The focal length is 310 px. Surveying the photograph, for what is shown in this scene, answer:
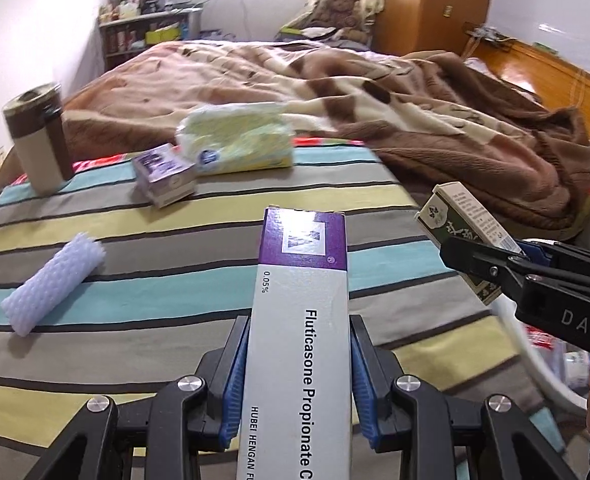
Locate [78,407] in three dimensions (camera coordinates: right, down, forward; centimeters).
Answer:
(-14.8, 11.3, 15.2)

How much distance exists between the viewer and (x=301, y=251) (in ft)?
0.398

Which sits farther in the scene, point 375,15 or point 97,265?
point 375,15

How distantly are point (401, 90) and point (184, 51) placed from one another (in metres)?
0.934

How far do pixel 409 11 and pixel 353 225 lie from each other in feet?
6.888

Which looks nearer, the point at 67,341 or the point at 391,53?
the point at 67,341

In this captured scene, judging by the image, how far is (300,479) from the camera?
7.1 centimetres

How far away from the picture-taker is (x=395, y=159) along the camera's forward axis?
509 mm

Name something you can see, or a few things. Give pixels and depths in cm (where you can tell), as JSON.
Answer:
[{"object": "yellow tissue pack", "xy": [238, 139], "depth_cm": 35.4}, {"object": "brown blanket", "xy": [406, 106], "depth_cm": 68.6}, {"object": "striped table", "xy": [127, 294], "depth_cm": 22.6}, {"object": "white foam net sleeve", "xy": [56, 283]}, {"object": "small purple carton", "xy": [165, 182], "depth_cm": 29.1}]

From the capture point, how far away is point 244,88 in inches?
30.38

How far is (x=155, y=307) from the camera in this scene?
22.0 cm

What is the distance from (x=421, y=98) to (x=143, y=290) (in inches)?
35.87

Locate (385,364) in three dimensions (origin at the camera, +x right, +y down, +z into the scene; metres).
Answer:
(0.027, 0.038, 0.087)

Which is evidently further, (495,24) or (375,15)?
(375,15)

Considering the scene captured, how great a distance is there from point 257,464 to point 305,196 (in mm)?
288

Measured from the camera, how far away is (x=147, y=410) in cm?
6.9

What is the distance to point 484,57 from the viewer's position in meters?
1.444

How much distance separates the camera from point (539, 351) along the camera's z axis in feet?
0.791
